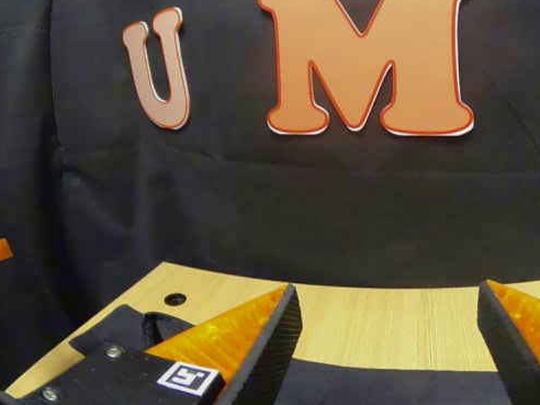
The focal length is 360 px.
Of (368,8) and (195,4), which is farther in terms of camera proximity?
(195,4)

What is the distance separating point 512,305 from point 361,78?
1.616 ft

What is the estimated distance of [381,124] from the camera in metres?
0.54

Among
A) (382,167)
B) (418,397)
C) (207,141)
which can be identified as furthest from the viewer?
(207,141)

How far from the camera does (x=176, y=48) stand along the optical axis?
702 mm

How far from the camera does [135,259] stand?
1.12 metres

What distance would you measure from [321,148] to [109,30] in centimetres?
70.9

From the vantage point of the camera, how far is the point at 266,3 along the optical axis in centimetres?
52.9

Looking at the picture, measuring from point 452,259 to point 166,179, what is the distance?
2.359ft

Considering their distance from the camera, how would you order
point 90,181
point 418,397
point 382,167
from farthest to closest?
point 90,181, point 382,167, point 418,397

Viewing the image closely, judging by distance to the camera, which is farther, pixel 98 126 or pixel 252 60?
pixel 98 126

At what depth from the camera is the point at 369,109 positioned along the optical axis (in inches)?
20.91

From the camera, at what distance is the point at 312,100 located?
0.58m

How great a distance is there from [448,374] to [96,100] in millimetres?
1086

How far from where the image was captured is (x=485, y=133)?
1.536 ft

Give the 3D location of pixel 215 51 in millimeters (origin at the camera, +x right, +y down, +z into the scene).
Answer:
(-128, -335, 653)

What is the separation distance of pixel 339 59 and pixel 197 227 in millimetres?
610

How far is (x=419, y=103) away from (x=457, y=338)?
1.560 feet

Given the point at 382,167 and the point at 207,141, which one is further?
the point at 207,141

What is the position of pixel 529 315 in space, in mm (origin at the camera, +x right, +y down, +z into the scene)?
(89, 54, 99)

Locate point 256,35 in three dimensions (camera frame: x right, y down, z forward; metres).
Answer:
(-0.042, -0.341, 0.587)

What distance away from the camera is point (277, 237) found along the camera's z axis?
77.1cm

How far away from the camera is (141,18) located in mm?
725
